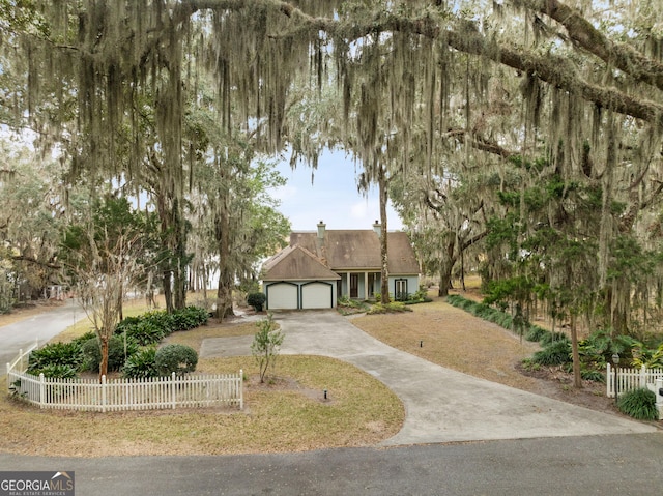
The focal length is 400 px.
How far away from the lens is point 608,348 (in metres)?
11.0

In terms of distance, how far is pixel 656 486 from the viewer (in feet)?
18.1

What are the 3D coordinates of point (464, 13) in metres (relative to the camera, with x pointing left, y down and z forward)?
(-2.83, -4.98, 8.41)

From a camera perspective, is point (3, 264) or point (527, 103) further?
point (3, 264)

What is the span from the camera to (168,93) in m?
8.48

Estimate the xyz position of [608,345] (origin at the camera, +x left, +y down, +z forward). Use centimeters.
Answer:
(-763, 268, 1089)

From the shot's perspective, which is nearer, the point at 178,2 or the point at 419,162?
the point at 178,2

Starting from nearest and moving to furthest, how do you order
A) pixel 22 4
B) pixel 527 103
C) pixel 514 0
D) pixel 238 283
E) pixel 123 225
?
pixel 514 0 < pixel 527 103 < pixel 22 4 < pixel 123 225 < pixel 238 283

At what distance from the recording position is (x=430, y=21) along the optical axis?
6555mm

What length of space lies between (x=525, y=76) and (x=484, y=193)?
40.7ft

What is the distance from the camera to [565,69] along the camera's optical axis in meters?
6.48

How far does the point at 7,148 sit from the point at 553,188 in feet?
84.6

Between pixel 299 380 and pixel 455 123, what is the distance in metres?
10.1

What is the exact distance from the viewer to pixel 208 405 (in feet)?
28.6

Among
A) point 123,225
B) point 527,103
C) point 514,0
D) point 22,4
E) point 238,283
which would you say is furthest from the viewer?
point 238,283

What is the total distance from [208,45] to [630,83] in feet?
28.8

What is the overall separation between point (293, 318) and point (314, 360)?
8.65 m

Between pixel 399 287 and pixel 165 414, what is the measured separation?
20707mm

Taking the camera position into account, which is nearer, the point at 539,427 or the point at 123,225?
the point at 539,427

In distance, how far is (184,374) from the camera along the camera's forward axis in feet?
31.4

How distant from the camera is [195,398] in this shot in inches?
345

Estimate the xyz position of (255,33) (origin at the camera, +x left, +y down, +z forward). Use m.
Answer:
(1.42, -4.00, 7.39)

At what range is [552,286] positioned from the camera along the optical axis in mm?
9422
